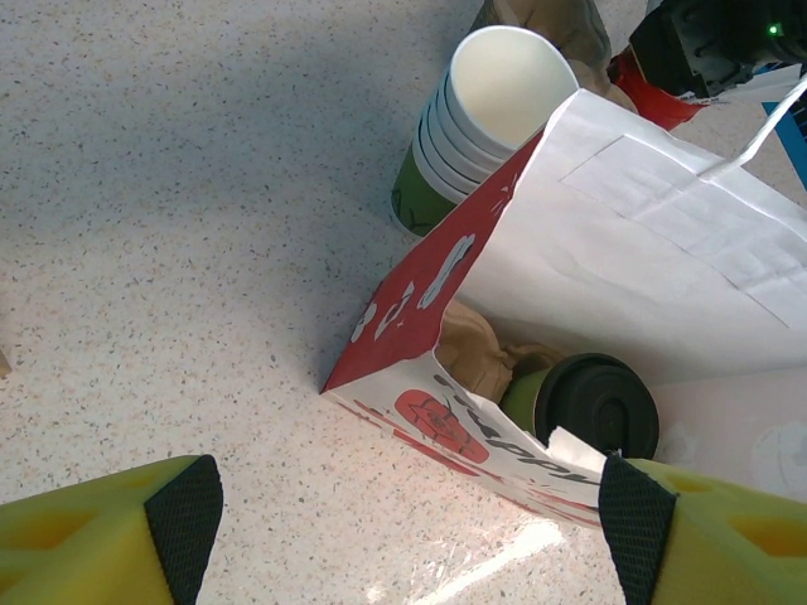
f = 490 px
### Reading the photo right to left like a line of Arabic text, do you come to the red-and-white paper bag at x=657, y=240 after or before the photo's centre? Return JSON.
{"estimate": "before"}

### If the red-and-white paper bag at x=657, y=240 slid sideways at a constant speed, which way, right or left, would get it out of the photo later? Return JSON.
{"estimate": "left"}

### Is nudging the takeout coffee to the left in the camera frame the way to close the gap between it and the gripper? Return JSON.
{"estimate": "yes"}

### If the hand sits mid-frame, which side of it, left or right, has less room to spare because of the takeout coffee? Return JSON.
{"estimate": "right"}

